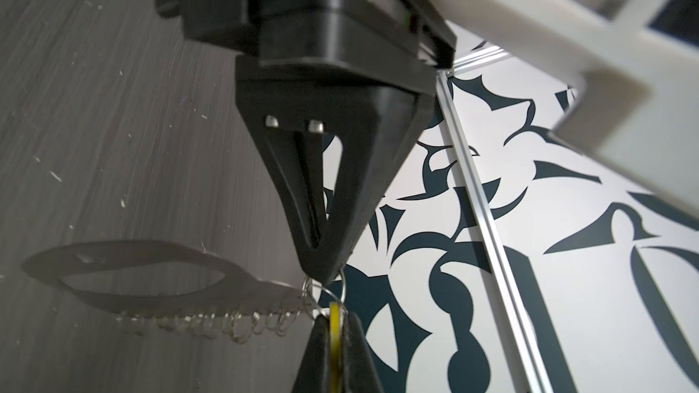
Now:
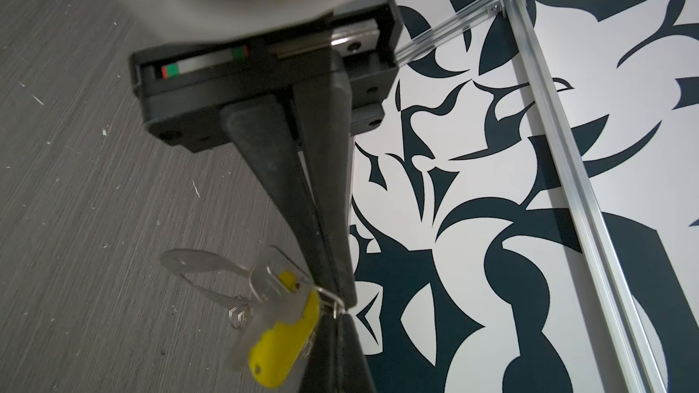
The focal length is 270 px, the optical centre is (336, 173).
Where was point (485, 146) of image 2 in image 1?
[423, 191]
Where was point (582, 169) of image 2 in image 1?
[490, 214]
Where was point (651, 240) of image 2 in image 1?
[526, 264]
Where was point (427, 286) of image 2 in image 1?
[386, 306]
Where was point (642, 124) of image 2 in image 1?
[518, 187]
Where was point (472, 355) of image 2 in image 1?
[425, 356]
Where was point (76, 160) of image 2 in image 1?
[97, 241]
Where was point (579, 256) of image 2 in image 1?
[490, 276]
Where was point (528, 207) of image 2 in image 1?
[456, 240]
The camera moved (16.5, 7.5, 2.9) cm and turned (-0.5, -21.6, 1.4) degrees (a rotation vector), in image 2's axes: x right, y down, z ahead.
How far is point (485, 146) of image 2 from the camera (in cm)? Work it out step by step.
In image 1: (423, 191)
Lens distortion: small
Corrected for the turn = (423, 191) rotated by (0.5, 21.6, -1.4) degrees = (559, 188)
Shift in x = 559 - 485 = 74 px
Pixels from centre = 559 - 336 = 223 px
Depth = (focal length · move right - pixels from centre · move ahead) / shift = (270 · 16.5 - 223 · 2.9) / 74 = (4455 - 646.7) / 74 = 3808.3 / 74 = 51.5 cm
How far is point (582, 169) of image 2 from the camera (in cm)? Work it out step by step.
In image 1: (490, 214)
Lens distortion: small
Corrected for the turn = (490, 214) rotated by (0.5, 21.6, -1.4) degrees = (674, 220)
Shift in x = 674 - 582 = 92 px
Pixels from centre = 674 - 336 = 338 px
Depth = (focal length · move right - pixels from centre · move ahead) / shift = (270 · 16.5 - 338 · 2.9) / 92 = (4455 - 980.2) / 92 = 3474.8 / 92 = 37.8 cm
